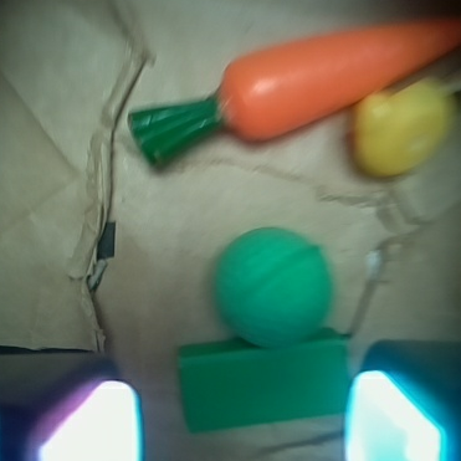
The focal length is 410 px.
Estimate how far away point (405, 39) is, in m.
0.137
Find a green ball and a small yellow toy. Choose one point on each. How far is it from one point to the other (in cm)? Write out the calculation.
Green ball: at (273, 286), depth ≈ 12.5 cm
Small yellow toy: at (404, 128), depth ≈ 13.1 cm
Difference in the image plane ≈ 6.6 cm
Depth difference = 13.1 − 12.5 = 0.6 cm
Distance = √(difference in the image plane² + depth difference²) = √(6.6² + 0.6²) = 6.6 cm
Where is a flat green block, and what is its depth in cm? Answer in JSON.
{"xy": [264, 382], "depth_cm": 14.4}
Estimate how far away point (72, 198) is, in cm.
14.6
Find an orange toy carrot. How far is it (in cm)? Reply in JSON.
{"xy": [341, 77], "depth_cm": 13.4}
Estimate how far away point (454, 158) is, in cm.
15.2
